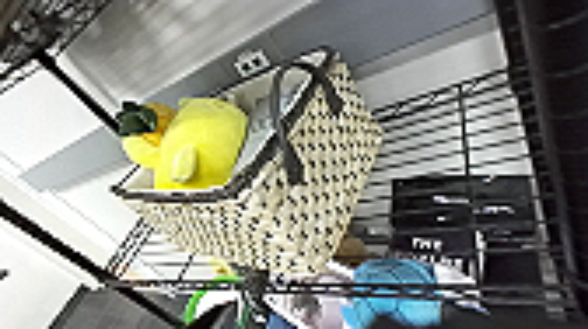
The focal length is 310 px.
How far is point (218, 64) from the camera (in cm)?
61.4
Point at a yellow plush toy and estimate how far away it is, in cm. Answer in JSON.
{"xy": [194, 159], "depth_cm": 49.2}
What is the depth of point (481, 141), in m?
0.598
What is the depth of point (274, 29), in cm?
52.5
